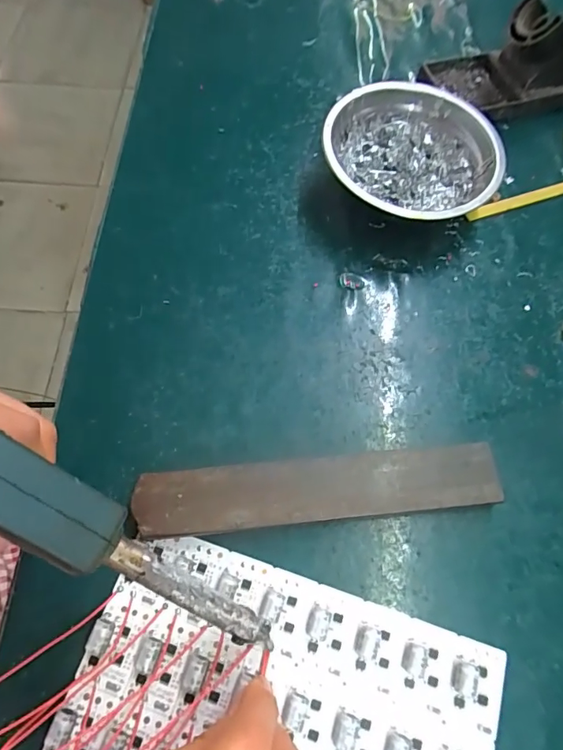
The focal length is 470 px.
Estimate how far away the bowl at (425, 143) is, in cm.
34.1
